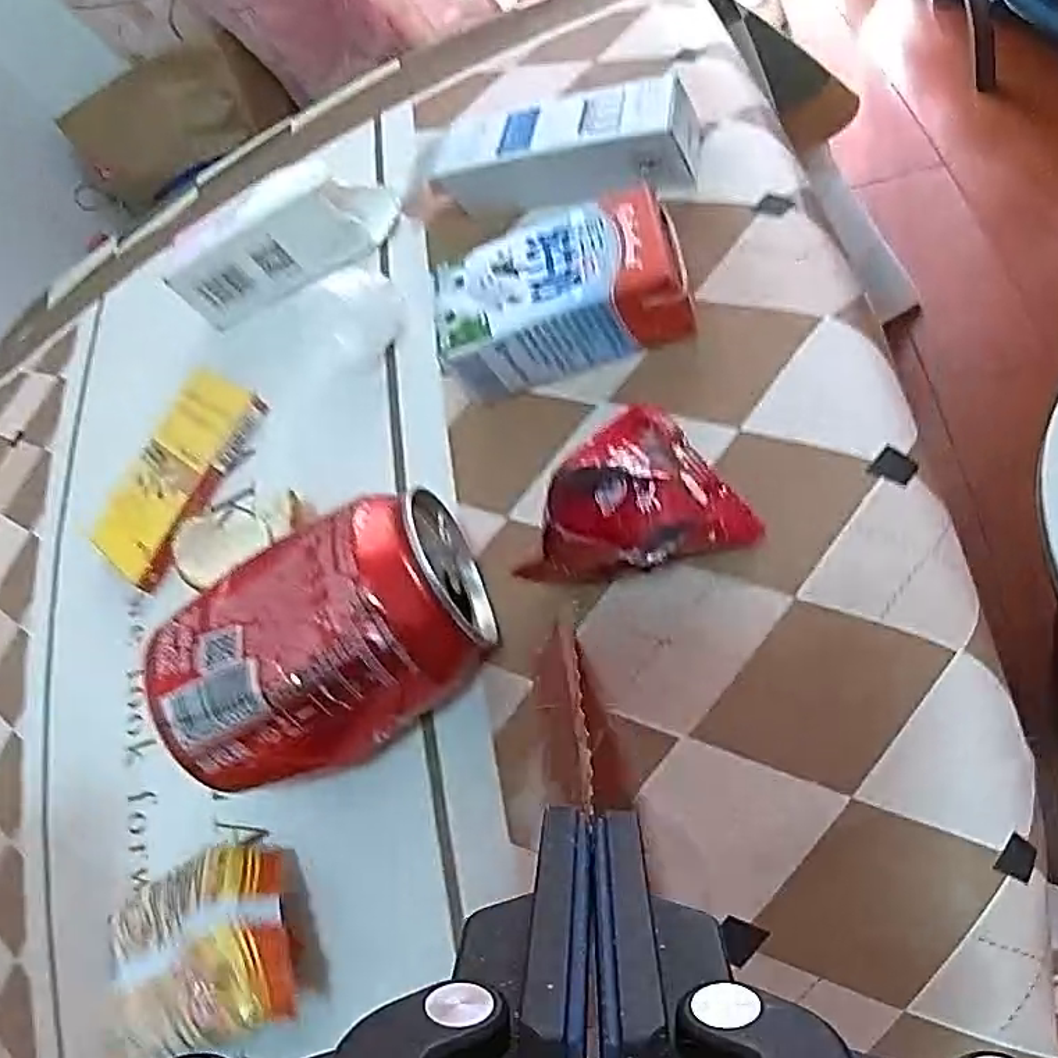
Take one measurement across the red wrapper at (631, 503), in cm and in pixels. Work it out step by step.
Actual size ≈ 4.7 cm
Opposite edges: (611, 418), (647, 570)
Size in the image = sqrt((647 - 611)^2 + (570 - 418)^2) = 156 px
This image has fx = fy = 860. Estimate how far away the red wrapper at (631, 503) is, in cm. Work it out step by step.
Distance = focal length * actual size / size in the image = 860 * 4.7 / 156 = 25.9 cm
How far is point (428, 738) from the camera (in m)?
0.277
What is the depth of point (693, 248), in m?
0.301
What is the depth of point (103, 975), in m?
0.303
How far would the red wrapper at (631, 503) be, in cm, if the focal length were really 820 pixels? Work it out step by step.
Distance = focal length * actual size / size in the image = 820 * 4.7 / 156 = 24.7 cm
